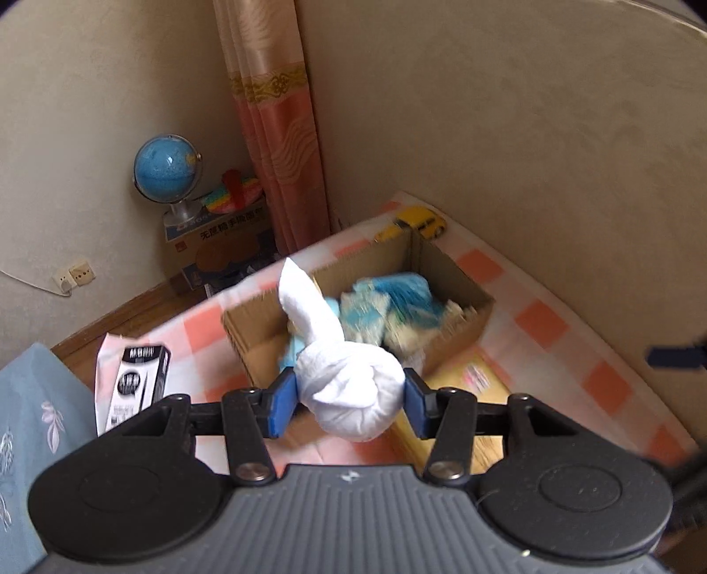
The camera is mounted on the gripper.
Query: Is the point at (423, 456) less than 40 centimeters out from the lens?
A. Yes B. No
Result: A
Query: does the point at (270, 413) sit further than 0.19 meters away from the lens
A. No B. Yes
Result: A
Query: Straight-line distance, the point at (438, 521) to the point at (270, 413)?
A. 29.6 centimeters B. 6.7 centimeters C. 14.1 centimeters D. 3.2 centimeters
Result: B
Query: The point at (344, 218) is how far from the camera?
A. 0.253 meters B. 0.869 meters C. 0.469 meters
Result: B
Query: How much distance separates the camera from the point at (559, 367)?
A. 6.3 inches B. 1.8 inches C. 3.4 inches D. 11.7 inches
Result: D
